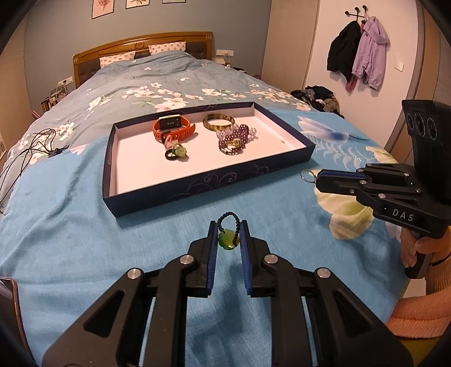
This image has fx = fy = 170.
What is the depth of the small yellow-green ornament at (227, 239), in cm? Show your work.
True size ≈ 1.4 cm
Opposite edges: (221, 246), (235, 232)
Size in the image = √((235 - 221)² + (246 - 232)²) = 20 px
Distance from the camera = focal length · true size / size in the image = 170 · 1.4 / 20 = 11.9 cm
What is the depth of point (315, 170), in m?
0.251
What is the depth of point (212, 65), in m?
1.386
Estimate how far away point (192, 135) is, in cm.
28.3
